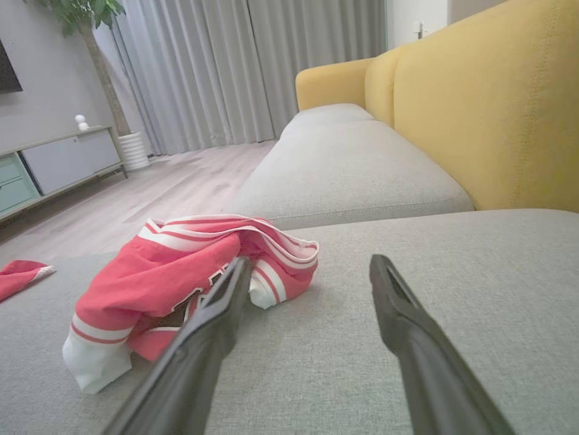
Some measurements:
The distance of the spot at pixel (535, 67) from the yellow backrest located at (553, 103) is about 0.06 m.
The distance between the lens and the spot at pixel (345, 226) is 0.45 m.
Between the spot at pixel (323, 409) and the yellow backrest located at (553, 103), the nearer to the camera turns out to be the spot at pixel (323, 409).
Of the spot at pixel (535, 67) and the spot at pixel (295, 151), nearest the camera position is the spot at pixel (535, 67).
